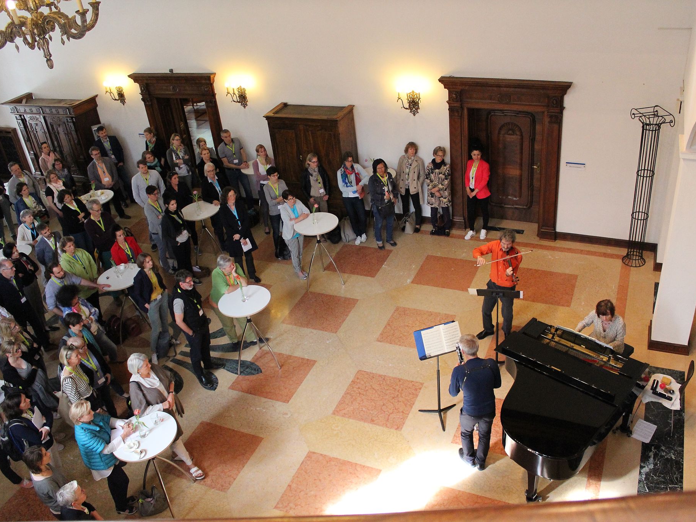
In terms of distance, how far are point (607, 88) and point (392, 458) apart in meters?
5.64

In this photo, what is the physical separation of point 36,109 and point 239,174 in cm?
471

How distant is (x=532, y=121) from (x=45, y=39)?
671cm

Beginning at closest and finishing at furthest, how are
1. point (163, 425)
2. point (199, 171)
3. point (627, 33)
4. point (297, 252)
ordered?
point (163, 425), point (627, 33), point (297, 252), point (199, 171)

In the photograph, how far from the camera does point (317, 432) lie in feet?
21.4

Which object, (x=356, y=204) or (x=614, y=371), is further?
(x=356, y=204)

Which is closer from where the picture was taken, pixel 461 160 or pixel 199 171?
pixel 461 160

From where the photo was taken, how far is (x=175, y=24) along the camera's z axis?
1046cm

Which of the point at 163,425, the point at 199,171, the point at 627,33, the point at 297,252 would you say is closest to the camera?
the point at 163,425

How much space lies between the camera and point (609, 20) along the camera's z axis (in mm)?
7600

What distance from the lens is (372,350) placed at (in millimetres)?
7627

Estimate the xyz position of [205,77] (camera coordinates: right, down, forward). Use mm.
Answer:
(-2540, -3274, 10650)

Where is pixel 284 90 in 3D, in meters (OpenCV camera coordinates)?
(-1.10, -2.94, 10.30)

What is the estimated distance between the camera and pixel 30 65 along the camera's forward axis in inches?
483

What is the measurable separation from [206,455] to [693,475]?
4804mm

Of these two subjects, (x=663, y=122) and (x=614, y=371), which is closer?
(x=614, y=371)

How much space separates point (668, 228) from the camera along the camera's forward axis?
7.85 meters

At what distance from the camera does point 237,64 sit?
34.1 ft

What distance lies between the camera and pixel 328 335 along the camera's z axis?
7.99 meters

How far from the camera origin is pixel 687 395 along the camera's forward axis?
6402 millimetres

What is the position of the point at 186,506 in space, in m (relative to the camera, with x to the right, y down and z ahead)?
(-1.58, 2.41, 5.84)

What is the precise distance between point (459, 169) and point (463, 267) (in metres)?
1.65

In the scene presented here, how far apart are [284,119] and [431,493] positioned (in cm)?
654
